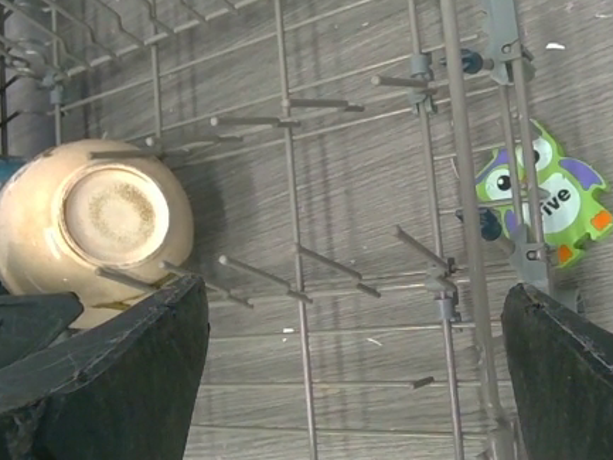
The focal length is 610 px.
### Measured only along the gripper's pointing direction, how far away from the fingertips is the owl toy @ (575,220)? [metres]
Close to 0.109 metres.

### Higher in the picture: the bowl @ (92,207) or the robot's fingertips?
In the picture, the bowl @ (92,207) appears higher than the robot's fingertips.

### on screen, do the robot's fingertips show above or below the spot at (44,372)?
The robot's fingertips appear above the spot at (44,372) in the picture.

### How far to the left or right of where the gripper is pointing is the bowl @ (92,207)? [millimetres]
About 145 millimetres to the left, I think.

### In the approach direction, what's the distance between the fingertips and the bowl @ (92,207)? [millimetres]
Still 137 millimetres.

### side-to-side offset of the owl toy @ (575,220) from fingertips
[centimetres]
10.5 centimetres to the right, approximately.

